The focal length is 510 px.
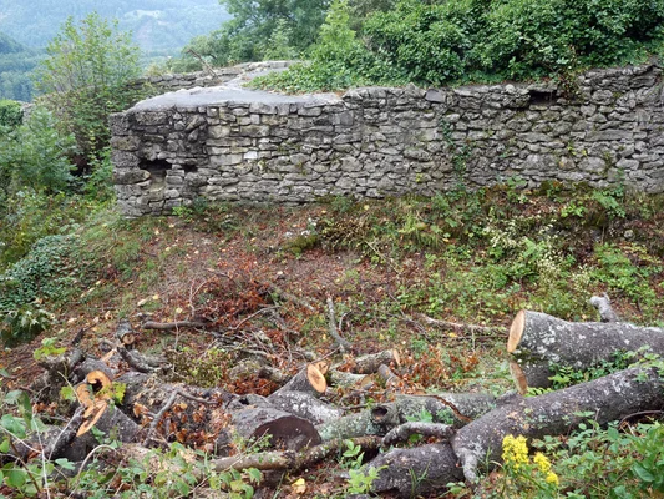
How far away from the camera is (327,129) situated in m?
7.82

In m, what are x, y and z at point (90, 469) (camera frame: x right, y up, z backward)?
(-1.36, -1.24, -2.87)

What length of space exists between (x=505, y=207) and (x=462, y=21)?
2.88 m

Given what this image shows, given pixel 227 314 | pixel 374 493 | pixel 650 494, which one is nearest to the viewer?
pixel 650 494

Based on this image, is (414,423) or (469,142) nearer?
(414,423)

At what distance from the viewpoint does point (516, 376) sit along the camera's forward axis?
394cm

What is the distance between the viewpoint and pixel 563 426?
3152mm

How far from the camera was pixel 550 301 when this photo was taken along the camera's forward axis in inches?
240

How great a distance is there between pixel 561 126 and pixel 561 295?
109 inches

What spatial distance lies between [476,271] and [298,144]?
332cm

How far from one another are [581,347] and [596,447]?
3.70ft

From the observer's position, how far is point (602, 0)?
7.00 meters

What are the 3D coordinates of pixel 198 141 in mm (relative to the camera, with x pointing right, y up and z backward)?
(-2092, 1691, -8005)

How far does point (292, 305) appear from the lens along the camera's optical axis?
6499 millimetres

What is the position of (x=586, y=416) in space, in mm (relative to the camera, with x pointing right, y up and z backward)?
(1552, -1015, -3117)

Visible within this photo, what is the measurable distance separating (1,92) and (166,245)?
46482 millimetres

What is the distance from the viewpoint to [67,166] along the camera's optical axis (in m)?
11.3

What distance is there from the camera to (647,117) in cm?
724

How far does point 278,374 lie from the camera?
4.85 meters

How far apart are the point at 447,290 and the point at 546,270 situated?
51.7 inches

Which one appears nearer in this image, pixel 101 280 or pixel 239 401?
pixel 239 401

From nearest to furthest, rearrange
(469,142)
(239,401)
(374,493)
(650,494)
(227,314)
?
(650,494), (374,493), (239,401), (227,314), (469,142)

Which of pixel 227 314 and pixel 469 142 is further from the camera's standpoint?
pixel 469 142
